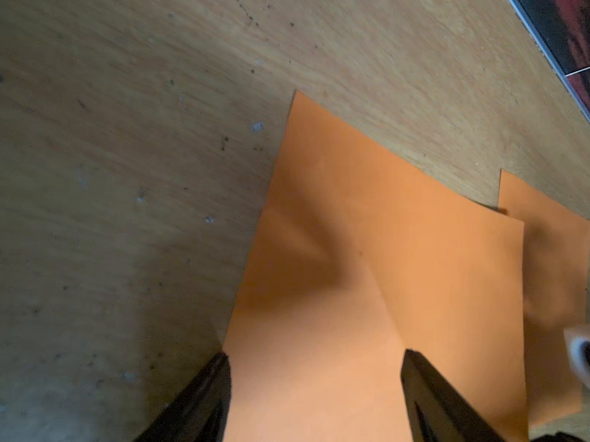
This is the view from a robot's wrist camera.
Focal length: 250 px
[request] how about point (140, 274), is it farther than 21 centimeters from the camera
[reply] No
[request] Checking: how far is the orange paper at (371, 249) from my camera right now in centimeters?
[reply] About 13.3 centimeters
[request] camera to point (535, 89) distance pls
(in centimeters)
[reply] About 21.8 centimeters
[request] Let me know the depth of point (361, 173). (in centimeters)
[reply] About 13.3 centimeters
